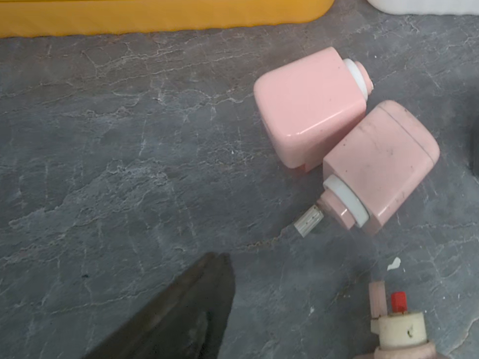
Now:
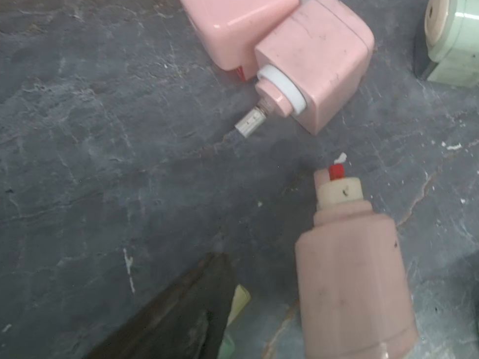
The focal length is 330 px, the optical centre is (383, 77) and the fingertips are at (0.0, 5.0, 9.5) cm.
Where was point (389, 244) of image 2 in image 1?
out of view
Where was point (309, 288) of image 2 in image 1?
out of view
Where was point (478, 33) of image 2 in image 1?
out of view
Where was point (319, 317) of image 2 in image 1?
out of view
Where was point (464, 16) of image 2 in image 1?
out of view
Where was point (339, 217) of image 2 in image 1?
out of view
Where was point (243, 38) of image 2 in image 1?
[312, 143]
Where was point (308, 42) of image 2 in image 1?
[376, 157]
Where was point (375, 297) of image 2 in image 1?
out of view
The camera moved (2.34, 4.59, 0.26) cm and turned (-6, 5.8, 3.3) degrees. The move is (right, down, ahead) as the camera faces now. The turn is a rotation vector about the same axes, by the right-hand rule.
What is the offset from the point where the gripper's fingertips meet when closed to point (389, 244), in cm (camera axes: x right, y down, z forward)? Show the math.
Same point in image 1: out of view, so can't triangulate
Depth ≈ 16.8 cm
Right of the camera ≈ 0.3 cm
Down from the camera ≈ 8.0 cm
From the fingertips = (right, down, depth) - fingertips = (0.3, 8.0, 16.8) - (0.0, 5.0, 9.5) = (0.3, 3.0, 7.3) cm
Between the fingers? no
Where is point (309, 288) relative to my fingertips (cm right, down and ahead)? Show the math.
Same point in image 1: out of view, so can't triangulate
Depth ≈ 15.7 cm
Right of the camera ≈ -3.5 cm
Down from the camera ≈ 9.4 cm
From the fingertips = (right, down, depth) - fingertips = (-3.5, 9.4, 15.7) - (0.0, 5.0, 9.5) = (-3.5, 4.4, 6.2) cm
Between the fingers? no
